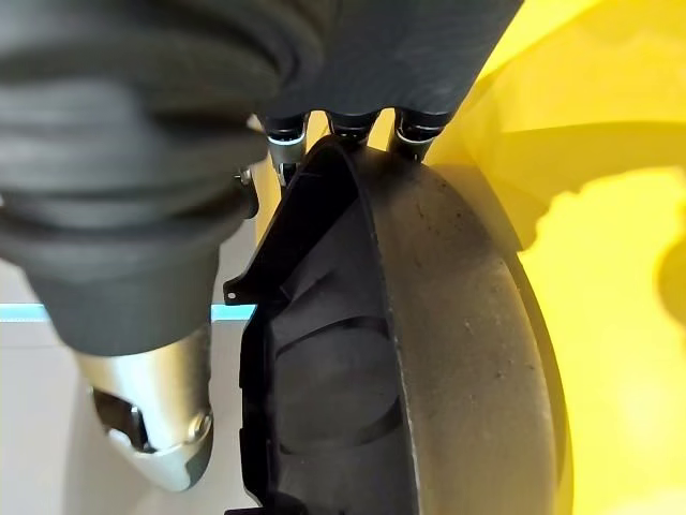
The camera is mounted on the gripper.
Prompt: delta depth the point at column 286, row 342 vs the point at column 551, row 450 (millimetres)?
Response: 224mm behind.

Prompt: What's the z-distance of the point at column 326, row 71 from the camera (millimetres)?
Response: 75mm or so.

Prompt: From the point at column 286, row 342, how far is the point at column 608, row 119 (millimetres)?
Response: Just about 261mm.

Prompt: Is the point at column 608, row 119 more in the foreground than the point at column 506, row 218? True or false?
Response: True.

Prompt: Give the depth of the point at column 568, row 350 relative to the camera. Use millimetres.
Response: The depth is 131mm.

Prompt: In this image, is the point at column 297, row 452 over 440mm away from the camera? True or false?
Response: False.

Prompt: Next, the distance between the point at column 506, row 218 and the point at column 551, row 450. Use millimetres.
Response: It comes to 100mm.

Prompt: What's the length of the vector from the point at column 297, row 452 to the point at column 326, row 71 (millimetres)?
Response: Estimated: 282mm.

